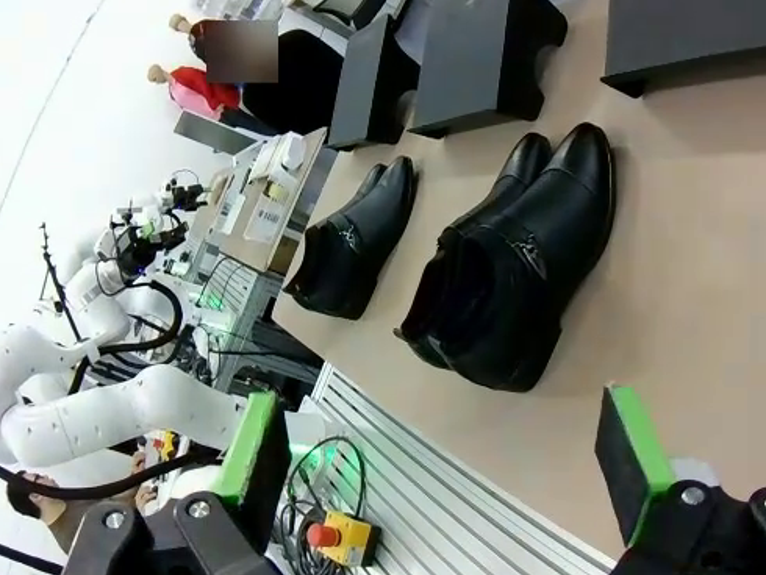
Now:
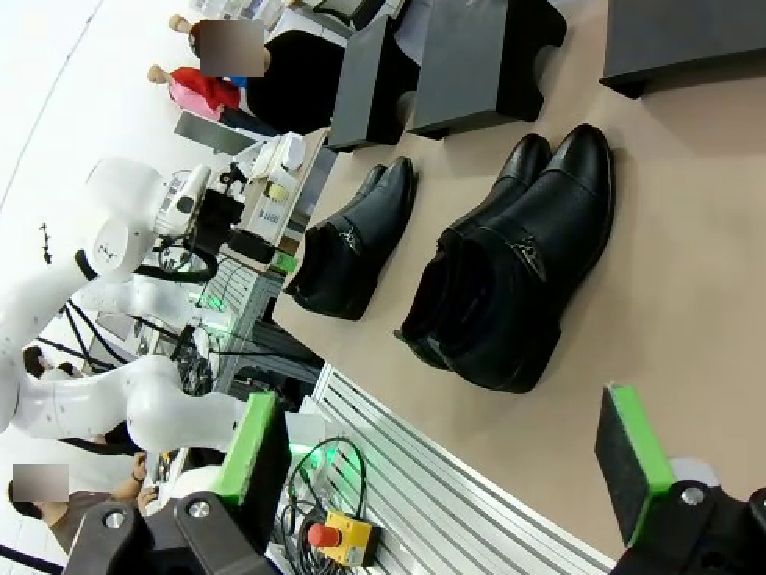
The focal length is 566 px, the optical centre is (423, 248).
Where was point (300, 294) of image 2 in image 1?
[300, 293]
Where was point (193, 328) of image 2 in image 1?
[192, 328]
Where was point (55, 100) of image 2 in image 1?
[55, 100]
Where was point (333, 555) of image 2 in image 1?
[332, 555]
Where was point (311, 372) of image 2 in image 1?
[311, 372]
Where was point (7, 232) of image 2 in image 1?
[7, 231]
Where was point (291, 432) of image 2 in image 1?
[291, 431]
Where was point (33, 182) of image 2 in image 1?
[33, 181]
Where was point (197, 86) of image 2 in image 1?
[197, 86]
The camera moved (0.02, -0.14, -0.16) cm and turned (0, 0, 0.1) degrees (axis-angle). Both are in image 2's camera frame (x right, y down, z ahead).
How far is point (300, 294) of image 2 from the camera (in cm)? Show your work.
Match in image 1: (300, 293)
Lens distortion: small
With the camera's turn undone = (300, 293) rotated by (0, 0, -0.1) degrees = (300, 293)
Disparity in y = 293 - 294 = -1 px, too small to triangulate
Depth by eye: about 86.7 cm
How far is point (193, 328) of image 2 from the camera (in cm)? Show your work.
Match in image 1: (192, 328)
Lens distortion: too large to triangulate
Depth by eye: about 234.3 cm
